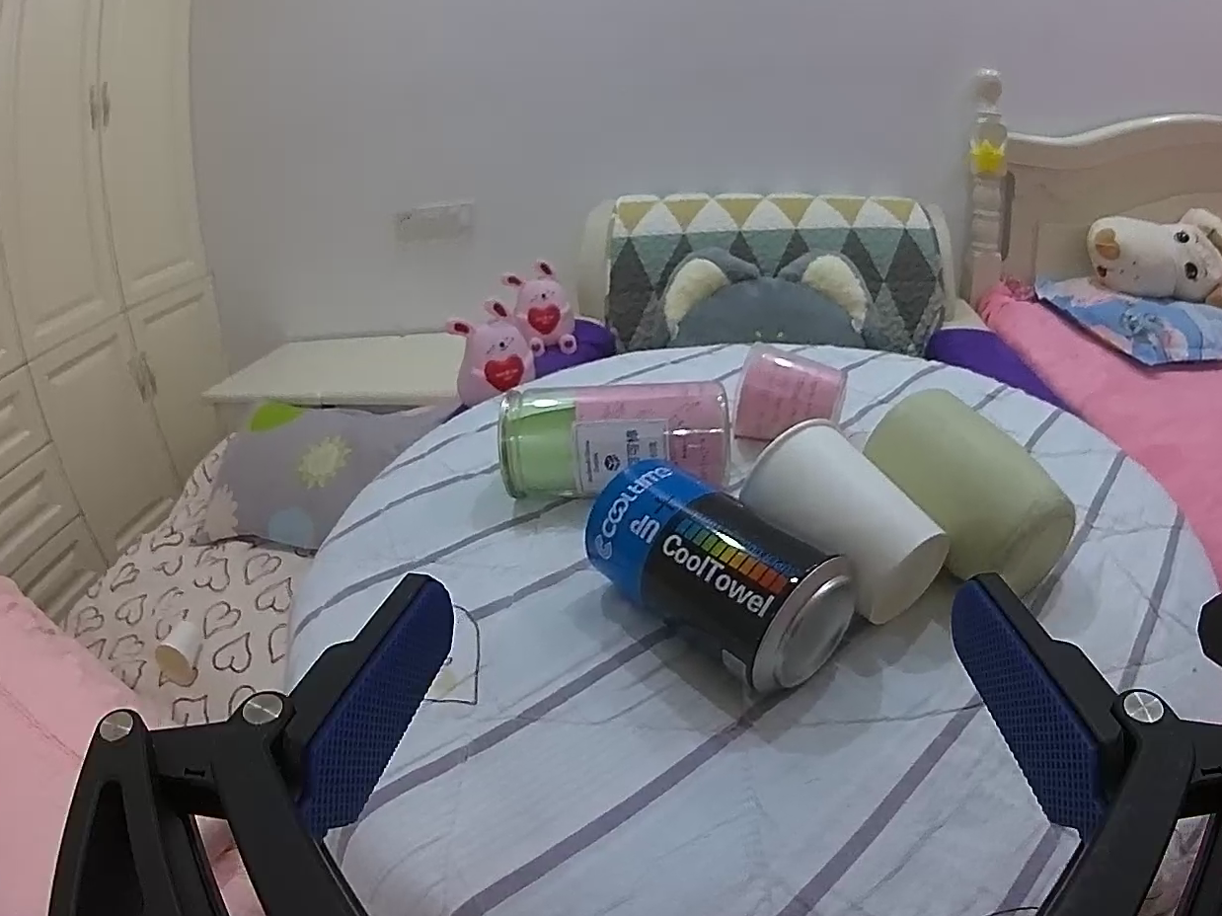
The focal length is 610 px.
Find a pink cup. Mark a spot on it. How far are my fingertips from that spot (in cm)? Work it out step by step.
Where the fingertips would meet: at (696, 560), depth: about 13.1 cm
Pink cup: at (786, 388), depth: about 40.0 cm
Ahead = object depth - fingertip depth = 40.0 - 13.1 = 26.9 cm
Right of the fingertips: about 5.9 cm
Down from the fingertips: about -4.3 cm
Distance = sqrt(ahead^2 + right^2 + down^2) = sqrt(26.9^2 + 5.9^2 + (-4.3)^2) = 27.9 cm
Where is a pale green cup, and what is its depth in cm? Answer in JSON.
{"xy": [1005, 512], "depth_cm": 24.8}
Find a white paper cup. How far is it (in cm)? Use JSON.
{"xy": [812, 486], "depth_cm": 27.6}
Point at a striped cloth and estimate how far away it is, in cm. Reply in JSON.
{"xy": [604, 838], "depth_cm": 16.7}
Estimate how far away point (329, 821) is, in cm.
5.6
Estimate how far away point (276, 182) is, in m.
1.375
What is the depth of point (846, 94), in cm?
116.8
